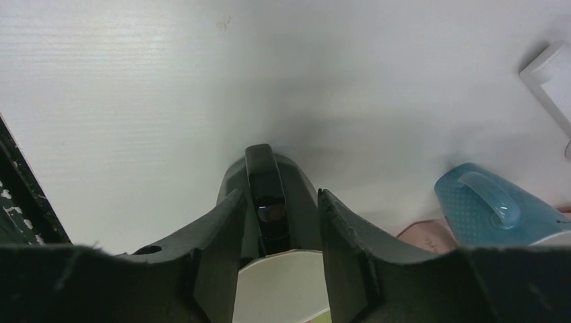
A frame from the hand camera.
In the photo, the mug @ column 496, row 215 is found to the right of the gripper.
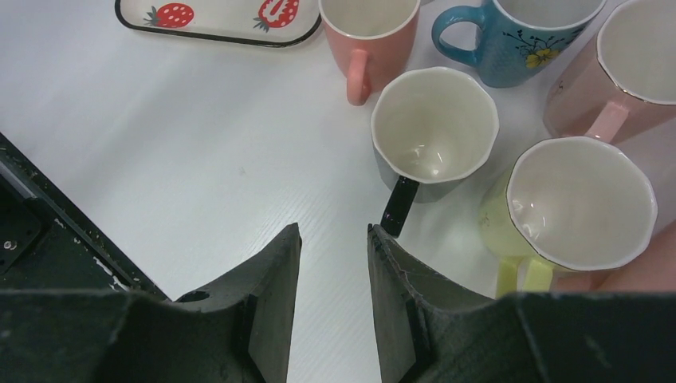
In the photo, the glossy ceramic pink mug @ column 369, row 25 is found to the right of the gripper.
